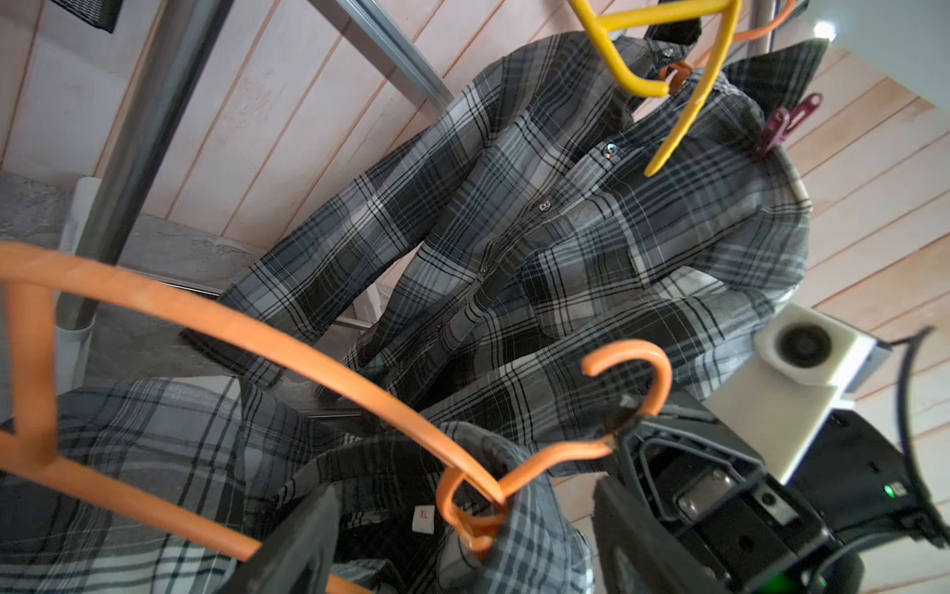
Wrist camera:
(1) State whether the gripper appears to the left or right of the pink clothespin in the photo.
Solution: left
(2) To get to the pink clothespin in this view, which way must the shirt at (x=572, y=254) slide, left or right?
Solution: right
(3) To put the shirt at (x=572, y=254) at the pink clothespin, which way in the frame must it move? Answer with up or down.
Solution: up
